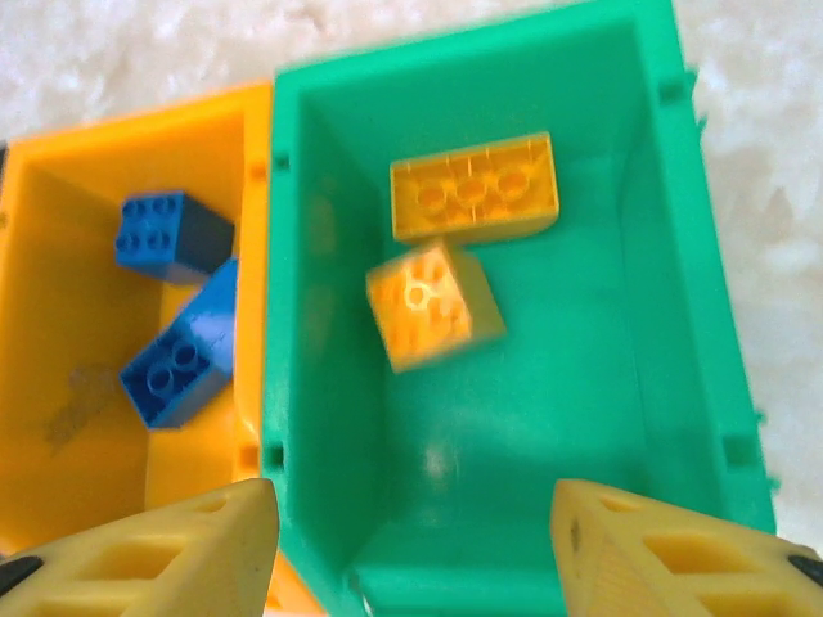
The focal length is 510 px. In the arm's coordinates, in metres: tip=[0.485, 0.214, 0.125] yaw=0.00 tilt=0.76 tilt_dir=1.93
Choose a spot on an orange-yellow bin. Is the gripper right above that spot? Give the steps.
Orange-yellow bin: at (81, 463)
Where the gripper would land: (501, 473)
Offset right in the picture ~ -0.167 m
Offset up in the picture ~ 0.002 m
Picture right, in the arm's axes = (cos(yaw), sin(yaw)) = (cos(0.00), sin(0.00)) = (1.000, 0.000)
Picture up, in the arm's axes = (-sin(yaw), cos(yaw)) = (0.000, 1.000)
Move = offset right * picture right + offset up * picture up = -0.167 * (1.000, 0.000) + 0.002 * (0.000, 1.000) = (-0.167, 0.002) m
New position = tip + move = (0.485, 0.214) + (-0.167, 0.002) = (0.318, 0.216) m
Length of the move = sqrt((-0.167)**2 + 0.002**2) = 0.167 m
Lined up (within 0.02 m)? 0.167 >= 0.02, so no
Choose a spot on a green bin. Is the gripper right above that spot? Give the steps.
Green bin: at (416, 476)
Where the gripper would land: (501, 473)
Offset right in the picture ~ -0.034 m
Offset up in the picture ~ -0.002 m
Picture right, in the arm's axes = (cos(yaw), sin(yaw)) = (cos(0.00), sin(0.00)) = (1.000, 0.000)
Picture up, in the arm's axes = (-sin(yaw), cos(yaw)) = (0.000, 1.000)
Move = offset right * picture right + offset up * picture up = -0.034 * (1.000, 0.000) + (-0.002) * (0.000, 1.000) = (-0.034, -0.002) m
New position = tip + move = (0.485, 0.214) + (-0.034, -0.002) = (0.451, 0.212) m
Length of the move = sqrt((-0.034)**2 + (-0.002)**2) = 0.034 m
Lined up (within 0.02 m)? 0.034 >= 0.02, so no
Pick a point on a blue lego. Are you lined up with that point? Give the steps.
Blue lego: at (172, 238)
Where the gripper would land: (501, 473)
Offset right in the picture ~ -0.128 m
Offset up in the picture ~ 0.095 m
Picture right, in the arm's axes = (cos(yaw), sin(yaw)) = (cos(0.00), sin(0.00)) = (1.000, 0.000)
Picture up, in the arm's axes = (-sin(yaw), cos(yaw)) = (0.000, 1.000)
Move = offset right * picture right + offset up * picture up = -0.128 * (1.000, 0.000) + 0.095 * (0.000, 1.000) = (-0.128, 0.095) m
New position = tip + move = (0.485, 0.214) + (-0.128, 0.095) = (0.357, 0.309) m
Length of the move = sqrt((-0.128)**2 + 0.095**2) = 0.159 m
Lined up (within 0.02 m)? 0.159 >= 0.02, so no
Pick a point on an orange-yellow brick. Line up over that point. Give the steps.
Orange-yellow brick: at (430, 296)
Where the gripper would land: (501, 473)
Offset right in the picture ~ -0.015 m
Offset up in the picture ~ 0.059 m
Picture right, in the arm's axes = (cos(yaw), sin(yaw)) = (cos(0.00), sin(0.00)) = (1.000, 0.000)
Picture up, in the arm's axes = (-sin(yaw), cos(yaw)) = (0.000, 1.000)
Move = offset right * picture right + offset up * picture up = -0.015 * (1.000, 0.000) + 0.059 * (0.000, 1.000) = (-0.015, 0.059) m
New position = tip + move = (0.485, 0.214) + (-0.015, 0.059) = (0.470, 0.273) m
Length of the move = sqrt((-0.015)**2 + 0.059**2) = 0.061 m
Lined up already (within 0.02 m)? 0.061 >= 0.02, so no
